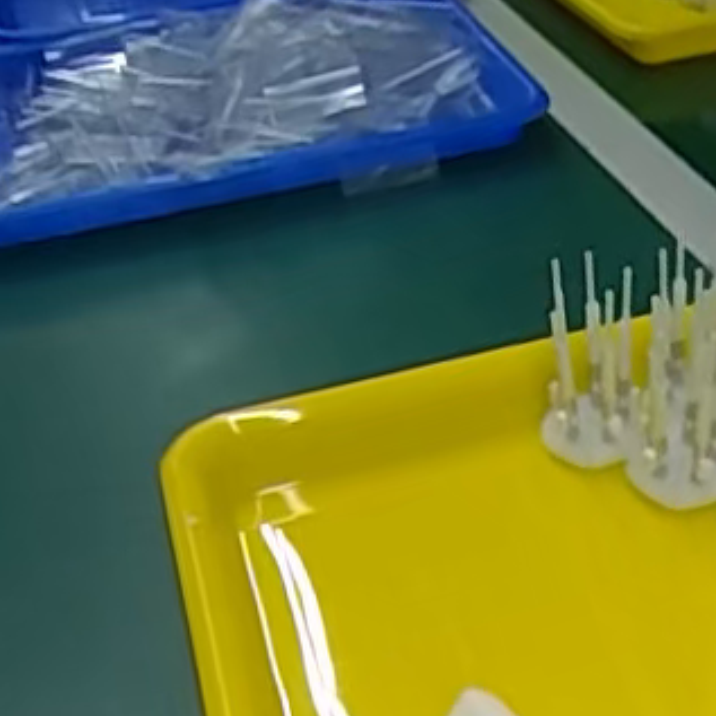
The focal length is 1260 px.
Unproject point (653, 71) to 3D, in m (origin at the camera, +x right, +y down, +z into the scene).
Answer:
(0.198, -0.192, 0.834)

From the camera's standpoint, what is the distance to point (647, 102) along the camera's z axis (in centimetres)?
85.8

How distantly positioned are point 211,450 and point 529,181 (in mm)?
296

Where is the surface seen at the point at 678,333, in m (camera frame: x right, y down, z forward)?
(0.122, -0.010, 0.472)

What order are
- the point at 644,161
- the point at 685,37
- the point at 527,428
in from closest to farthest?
the point at 527,428, the point at 644,161, the point at 685,37

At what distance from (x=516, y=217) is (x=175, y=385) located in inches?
7.86

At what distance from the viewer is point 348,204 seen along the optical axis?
687mm

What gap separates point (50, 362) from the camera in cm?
61.0

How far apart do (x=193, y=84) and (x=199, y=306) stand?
16.6cm

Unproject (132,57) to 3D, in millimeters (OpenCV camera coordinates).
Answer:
(-135, -181, 783)

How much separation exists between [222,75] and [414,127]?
0.120m

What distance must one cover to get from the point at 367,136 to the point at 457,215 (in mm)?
71

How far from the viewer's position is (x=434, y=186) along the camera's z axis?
69.3cm

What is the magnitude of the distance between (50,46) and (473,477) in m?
0.505

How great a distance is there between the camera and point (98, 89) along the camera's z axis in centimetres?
79.4

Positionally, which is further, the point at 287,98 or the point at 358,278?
the point at 287,98

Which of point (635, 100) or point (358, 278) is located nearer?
point (358, 278)

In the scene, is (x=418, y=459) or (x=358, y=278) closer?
(x=418, y=459)

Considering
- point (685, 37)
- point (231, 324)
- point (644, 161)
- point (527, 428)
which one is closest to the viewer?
point (527, 428)

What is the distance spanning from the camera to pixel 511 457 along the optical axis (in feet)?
1.570

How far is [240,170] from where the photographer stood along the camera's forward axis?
67.9 centimetres

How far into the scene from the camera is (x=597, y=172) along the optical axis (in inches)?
26.72

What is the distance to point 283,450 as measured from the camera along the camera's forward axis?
1.566 ft
